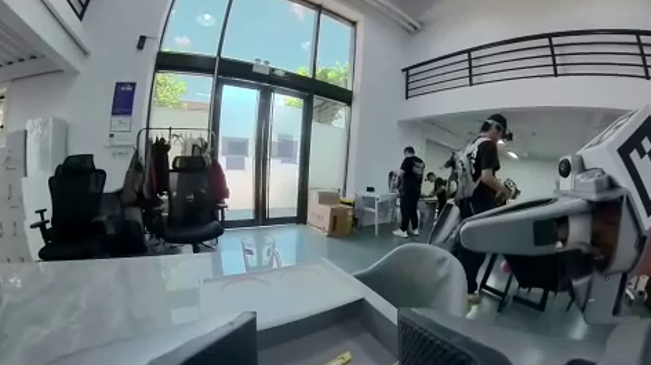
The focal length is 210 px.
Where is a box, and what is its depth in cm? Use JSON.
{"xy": [333, 219], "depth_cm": 317.2}
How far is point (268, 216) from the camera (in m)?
3.494
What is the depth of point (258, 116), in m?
3.111
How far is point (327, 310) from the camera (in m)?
0.286
